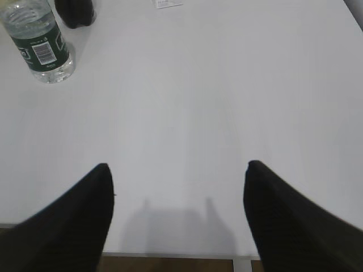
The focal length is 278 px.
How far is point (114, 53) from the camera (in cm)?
42.1
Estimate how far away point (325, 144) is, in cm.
31.6
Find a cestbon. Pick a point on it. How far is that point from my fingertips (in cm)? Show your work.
Where the fingertips would meet: at (180, 184), depth ≈ 12.1 cm
Cestbon: at (40, 41), depth ≈ 32.9 cm
Forward = object depth − fingertip depth = 32.9 − 12.1 = 20.8 cm
Right of the fingertips ≈ -16.6 cm
Down from the fingertips ≈ -12.4 cm
Straight-line distance = √(forward² + right² + down²) = √(20.8² + (-16.6)² + (-12.4)²) = 29.4 cm
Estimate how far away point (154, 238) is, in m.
0.265
